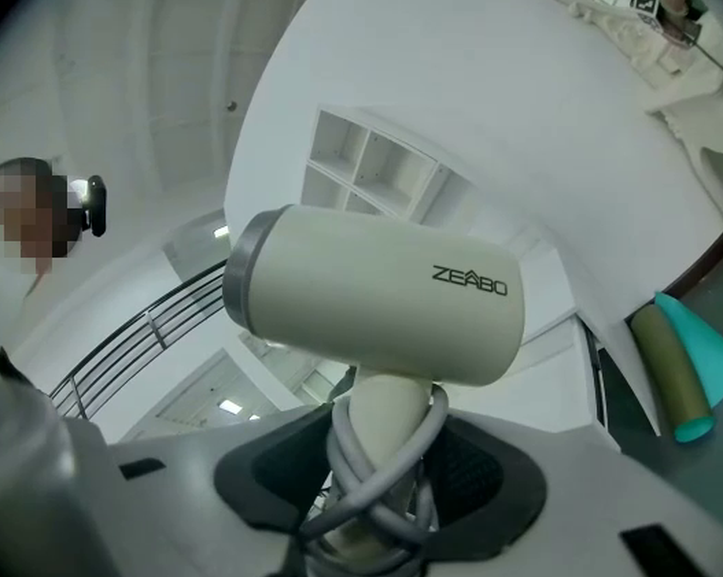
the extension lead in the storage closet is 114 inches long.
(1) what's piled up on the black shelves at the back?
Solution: the shelves at the back are actually white, and the cubbies look empty.
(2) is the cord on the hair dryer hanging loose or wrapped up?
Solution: it's wrapped around the handle.
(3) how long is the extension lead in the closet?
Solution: it's 114 inches long.
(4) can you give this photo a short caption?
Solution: a gripper holds a cream hair dryer in a bright white room with a railing in the background.
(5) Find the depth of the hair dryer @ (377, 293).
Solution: 7.6 cm
